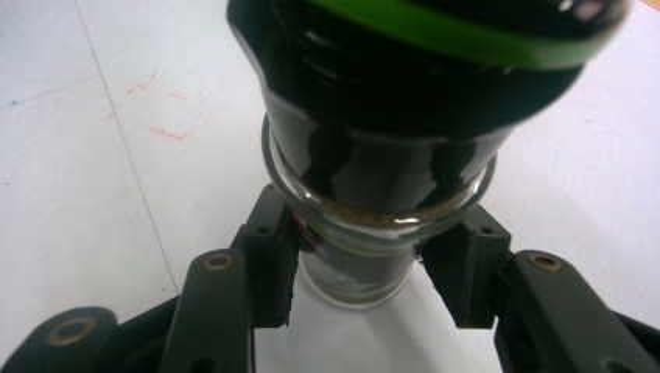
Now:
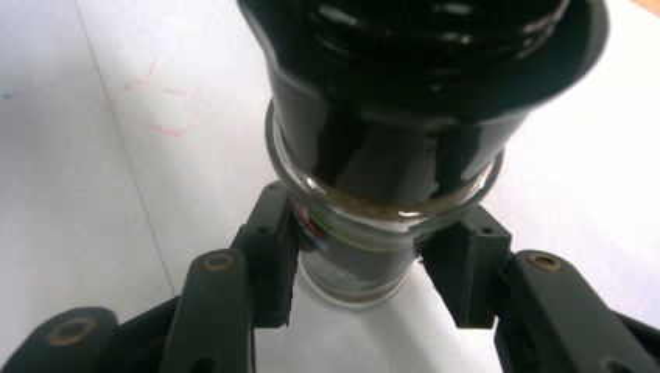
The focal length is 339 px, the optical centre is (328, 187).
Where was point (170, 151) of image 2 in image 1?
[173, 155]
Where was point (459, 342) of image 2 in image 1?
[460, 342]
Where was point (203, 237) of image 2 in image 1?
[206, 239]
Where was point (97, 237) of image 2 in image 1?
[103, 240]
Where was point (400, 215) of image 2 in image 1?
[396, 222]
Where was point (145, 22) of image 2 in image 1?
[147, 26]
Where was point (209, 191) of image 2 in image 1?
[211, 194]
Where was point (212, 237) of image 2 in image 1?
[214, 237]
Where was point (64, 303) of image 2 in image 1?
[72, 306]
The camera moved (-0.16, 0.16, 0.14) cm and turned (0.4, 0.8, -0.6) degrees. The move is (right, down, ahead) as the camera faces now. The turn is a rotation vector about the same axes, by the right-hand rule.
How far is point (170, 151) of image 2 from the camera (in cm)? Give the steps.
In image 1: (173, 155)
Lens distortion: small
Corrected for the turn = (173, 155) rotated by (-0.4, -0.8, 0.6) degrees = (168, 156)
Disparity in y = 156 - 151 = 5 px, too small to triangulate
Depth by eye ≈ 14.9 cm
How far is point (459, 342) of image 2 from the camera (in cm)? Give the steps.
In image 1: (460, 342)
Lens distortion: small
Corrected for the turn = (460, 342) rotated by (-0.4, -0.8, 0.6) degrees = (453, 345)
Disparity in x = 453 - 459 = -6 px, too small to triangulate
Depth by eye ≈ 11.3 cm
